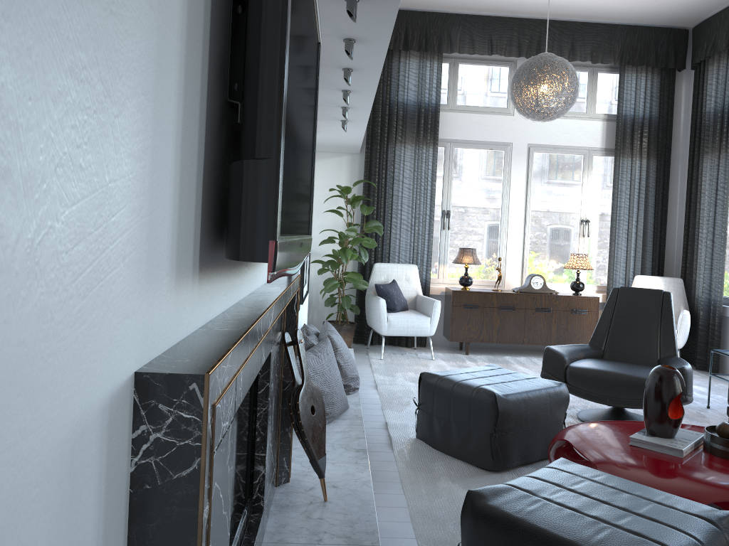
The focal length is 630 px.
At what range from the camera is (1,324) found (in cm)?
40

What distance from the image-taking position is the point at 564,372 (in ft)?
12.5

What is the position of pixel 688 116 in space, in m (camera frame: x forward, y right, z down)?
(6.43, 3.30, -1.33)

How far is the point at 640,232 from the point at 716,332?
1199mm

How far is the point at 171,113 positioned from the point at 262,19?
0.27m

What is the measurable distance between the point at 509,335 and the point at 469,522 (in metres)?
4.30

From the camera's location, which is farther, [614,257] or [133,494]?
[614,257]

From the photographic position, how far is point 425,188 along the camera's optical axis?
244 inches

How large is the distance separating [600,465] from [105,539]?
214 cm

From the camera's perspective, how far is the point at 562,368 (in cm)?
381

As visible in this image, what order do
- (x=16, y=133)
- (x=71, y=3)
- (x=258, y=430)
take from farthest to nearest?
1. (x=258, y=430)
2. (x=71, y=3)
3. (x=16, y=133)

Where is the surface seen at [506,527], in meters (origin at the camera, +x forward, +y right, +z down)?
(1.64, 0.37, 0.73)

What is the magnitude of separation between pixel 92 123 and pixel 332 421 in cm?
275

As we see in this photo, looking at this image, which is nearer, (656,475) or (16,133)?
(16,133)

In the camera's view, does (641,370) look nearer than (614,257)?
Yes

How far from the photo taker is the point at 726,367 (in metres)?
5.61

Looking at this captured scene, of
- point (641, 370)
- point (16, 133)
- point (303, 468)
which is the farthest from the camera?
point (641, 370)

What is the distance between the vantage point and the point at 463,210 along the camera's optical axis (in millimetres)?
6372

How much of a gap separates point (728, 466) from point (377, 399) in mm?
2261

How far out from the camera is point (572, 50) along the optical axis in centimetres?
621

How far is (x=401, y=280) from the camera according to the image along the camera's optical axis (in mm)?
6048

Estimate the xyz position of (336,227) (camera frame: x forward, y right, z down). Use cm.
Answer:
(630, -28, -21)

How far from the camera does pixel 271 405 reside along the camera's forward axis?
194 centimetres
